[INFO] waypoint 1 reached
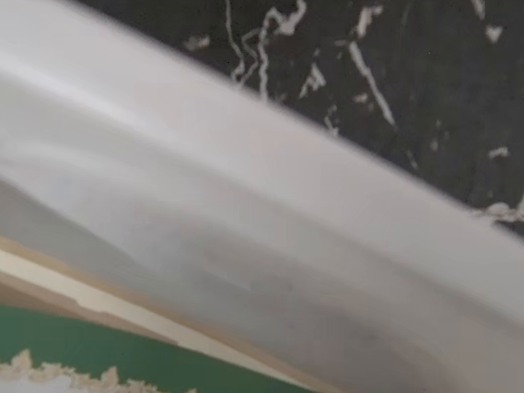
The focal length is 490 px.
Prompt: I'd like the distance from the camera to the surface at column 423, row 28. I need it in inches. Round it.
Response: Approximately 4 inches

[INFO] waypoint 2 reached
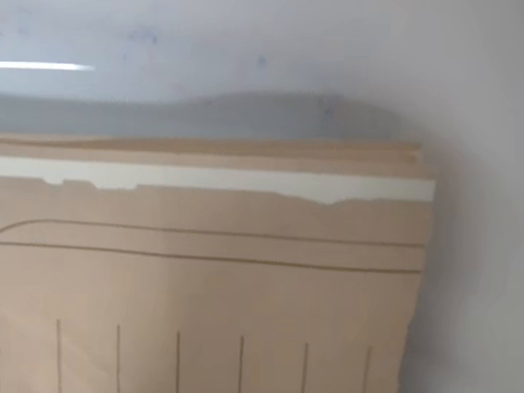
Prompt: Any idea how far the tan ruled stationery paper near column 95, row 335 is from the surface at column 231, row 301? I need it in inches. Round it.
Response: Approximately 1 inch

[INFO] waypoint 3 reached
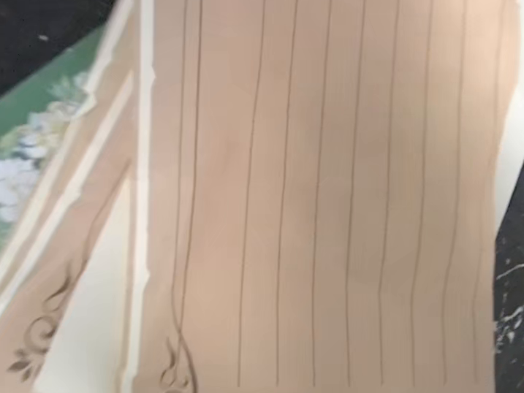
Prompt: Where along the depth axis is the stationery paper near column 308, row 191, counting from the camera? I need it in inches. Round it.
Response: Approximately 7 inches

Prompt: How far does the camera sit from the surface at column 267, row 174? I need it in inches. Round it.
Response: Approximately 6 inches

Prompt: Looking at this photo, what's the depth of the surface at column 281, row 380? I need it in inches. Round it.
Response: Approximately 6 inches

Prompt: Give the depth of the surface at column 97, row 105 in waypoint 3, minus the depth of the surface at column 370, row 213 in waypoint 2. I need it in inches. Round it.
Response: 2 inches

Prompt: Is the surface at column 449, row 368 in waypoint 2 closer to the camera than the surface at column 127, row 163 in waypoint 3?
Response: Yes

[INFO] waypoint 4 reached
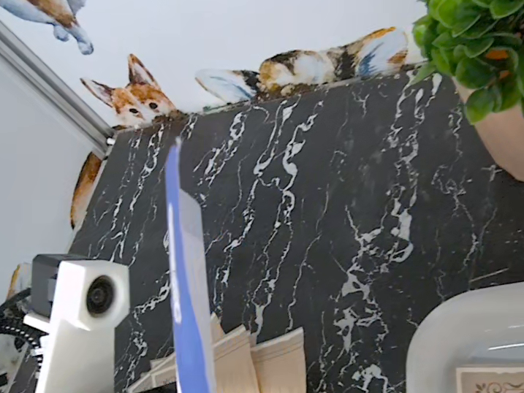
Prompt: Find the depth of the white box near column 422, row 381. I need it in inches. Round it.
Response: Approximately 13 inches

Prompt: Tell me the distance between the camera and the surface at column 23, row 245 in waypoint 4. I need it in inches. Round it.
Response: Approximately 30 inches

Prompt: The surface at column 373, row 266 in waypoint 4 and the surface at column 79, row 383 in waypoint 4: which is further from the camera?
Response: The surface at column 373, row 266 in waypoint 4

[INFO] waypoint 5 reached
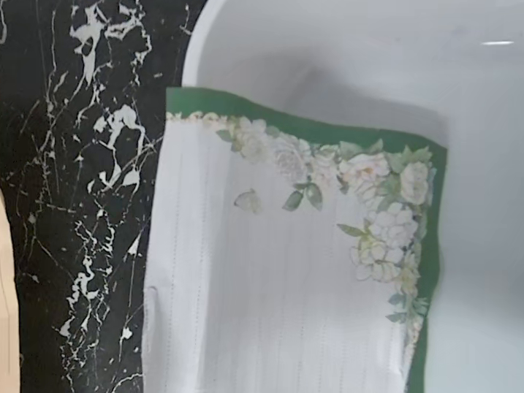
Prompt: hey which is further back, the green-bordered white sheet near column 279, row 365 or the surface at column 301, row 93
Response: The surface at column 301, row 93

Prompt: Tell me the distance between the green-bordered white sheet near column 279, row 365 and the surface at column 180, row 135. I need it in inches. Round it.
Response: Approximately 3 inches

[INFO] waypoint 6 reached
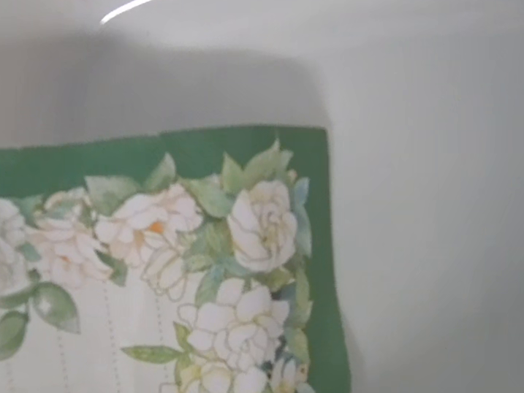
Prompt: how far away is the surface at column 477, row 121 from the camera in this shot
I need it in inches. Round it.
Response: Approximately 4 inches

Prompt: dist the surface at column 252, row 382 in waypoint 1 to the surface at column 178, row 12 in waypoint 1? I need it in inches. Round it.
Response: Approximately 3 inches

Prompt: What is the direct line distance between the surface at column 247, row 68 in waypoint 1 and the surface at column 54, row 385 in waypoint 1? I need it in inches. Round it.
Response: Approximately 3 inches

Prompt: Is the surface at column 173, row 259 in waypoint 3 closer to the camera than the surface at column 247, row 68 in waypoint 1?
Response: No

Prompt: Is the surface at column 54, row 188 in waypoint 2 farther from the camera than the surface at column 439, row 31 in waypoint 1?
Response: No

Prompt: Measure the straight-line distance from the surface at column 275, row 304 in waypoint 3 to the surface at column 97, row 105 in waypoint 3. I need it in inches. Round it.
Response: Approximately 3 inches

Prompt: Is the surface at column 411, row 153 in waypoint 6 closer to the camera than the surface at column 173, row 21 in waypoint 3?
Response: Yes

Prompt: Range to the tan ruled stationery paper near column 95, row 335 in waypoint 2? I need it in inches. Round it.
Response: Approximately 4 inches

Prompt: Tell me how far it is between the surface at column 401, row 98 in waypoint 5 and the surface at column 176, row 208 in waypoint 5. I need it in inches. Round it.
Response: Approximately 4 inches

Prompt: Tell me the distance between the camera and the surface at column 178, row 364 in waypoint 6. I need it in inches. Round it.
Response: Approximately 3 inches

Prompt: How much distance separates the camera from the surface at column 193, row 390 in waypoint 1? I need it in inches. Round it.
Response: Approximately 3 inches

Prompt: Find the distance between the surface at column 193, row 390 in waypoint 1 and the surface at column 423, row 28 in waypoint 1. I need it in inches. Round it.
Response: Approximately 3 inches

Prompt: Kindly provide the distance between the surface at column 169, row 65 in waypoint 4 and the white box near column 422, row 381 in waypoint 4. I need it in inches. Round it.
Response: Approximately 21 inches

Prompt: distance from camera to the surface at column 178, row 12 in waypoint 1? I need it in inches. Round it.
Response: Approximately 4 inches

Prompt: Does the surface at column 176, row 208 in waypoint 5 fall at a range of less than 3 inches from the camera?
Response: No

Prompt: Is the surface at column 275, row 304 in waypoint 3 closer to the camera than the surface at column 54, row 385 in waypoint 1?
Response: No

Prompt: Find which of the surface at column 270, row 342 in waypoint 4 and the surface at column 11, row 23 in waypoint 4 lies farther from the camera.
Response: The surface at column 11, row 23 in waypoint 4

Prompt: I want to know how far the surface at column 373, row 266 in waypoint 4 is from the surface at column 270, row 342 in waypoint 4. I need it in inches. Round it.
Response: Approximately 5 inches

